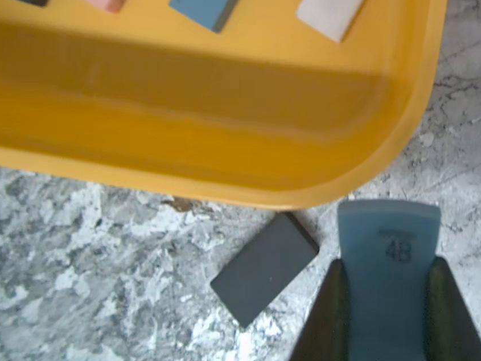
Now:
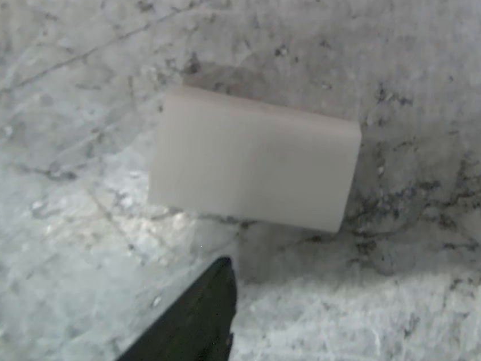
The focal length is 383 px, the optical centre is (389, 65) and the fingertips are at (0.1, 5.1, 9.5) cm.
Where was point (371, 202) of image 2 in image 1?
out of view
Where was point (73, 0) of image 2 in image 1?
[471, 142]
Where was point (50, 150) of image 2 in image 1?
[453, 215]
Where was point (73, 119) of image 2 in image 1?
[465, 200]
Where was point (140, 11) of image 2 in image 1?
out of view
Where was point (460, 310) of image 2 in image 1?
out of view
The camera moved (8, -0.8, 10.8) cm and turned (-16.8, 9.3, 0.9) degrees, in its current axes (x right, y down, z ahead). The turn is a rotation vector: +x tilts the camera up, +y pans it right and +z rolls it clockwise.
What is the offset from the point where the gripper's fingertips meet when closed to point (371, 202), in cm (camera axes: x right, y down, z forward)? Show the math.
In image 1: out of view, so can't triangulate
Depth by eye ≈ 10.6 cm
Right of the camera ≈ -0.5 cm
Down from the camera ≈ 3.5 cm
Offset = (right, down, depth) − fingertips = (-0.5, 3.5, 10.6) − (0.1, 5.1, 9.5) = (-0.6, -1.6, 1.1) cm
Between the fingers? no
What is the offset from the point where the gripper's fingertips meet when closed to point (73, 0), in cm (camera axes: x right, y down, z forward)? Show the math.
In image 1: (471, 142)
Lens distortion: small
Corrected for the turn = (471, 142) rotated by (16.8, -9.3, -0.9) degrees = (407, 27)
Disparity in x = 407 − 73 = 334 px
Pixels from centre = 407 − 389 = 18 px
Depth = (focal length × move right − pixels from centre × move ahead) ÷ disparity = (383 × 8 − 18 × 10.8) ÷ 334 = (3064 − 194.4) ÷ 334 = 2869.6 ÷ 334 = 8.6 cm
Right of the camera ≈ -7.1 cm
Down from the camera ≈ -1.3 cm
Offset = (right, down, depth) − fingertips = (-7.1, -1.3, 8.6) − (0.1, 5.1, 9.5) = (-7.2, -6.4, -0.9) cm
Between the fingers? no
